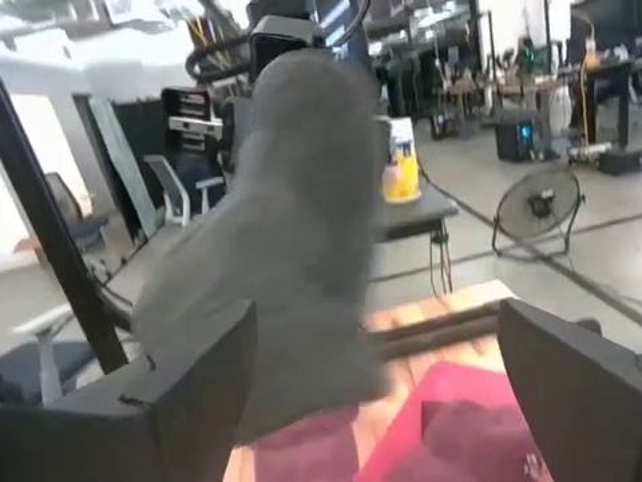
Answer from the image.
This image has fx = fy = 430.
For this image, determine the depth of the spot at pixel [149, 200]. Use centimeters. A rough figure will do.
534
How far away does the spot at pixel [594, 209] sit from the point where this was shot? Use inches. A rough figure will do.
133
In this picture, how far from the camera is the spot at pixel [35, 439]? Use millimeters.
39
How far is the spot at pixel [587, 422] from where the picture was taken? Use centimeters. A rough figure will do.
7
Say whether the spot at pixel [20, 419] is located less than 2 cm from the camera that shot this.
no
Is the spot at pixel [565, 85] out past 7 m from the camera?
no
